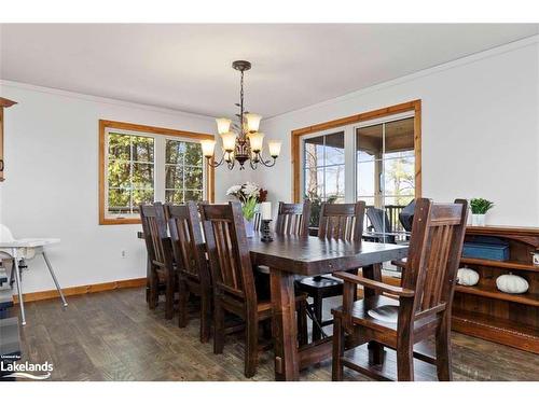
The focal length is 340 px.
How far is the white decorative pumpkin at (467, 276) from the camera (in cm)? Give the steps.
Edge pixels: (456, 277), (479, 277)
Real span ≈ 19.4 cm
Span in the image = 479 − 456 = 23 px
Distance = focal length × real span / span in the image = 340 × 19.4 / 23 = 286.8 cm
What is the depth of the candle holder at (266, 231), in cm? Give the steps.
Edge pixels: (266, 219), (266, 242)
Real span ≈ 19.3 cm
Span in the image = 242 − 219 = 23 px
Distance = focal length × real span / span in the image = 340 × 19.3 / 23 = 285.3 cm
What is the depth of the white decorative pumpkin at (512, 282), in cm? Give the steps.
Edge pixels: (495, 280), (529, 288)
Real span ≈ 26.4 cm
Span in the image = √((529 − 495)² + (288 − 280)²) = 35 px
Distance = focal length × real span / span in the image = 340 × 26.4 / 35 = 256.5 cm
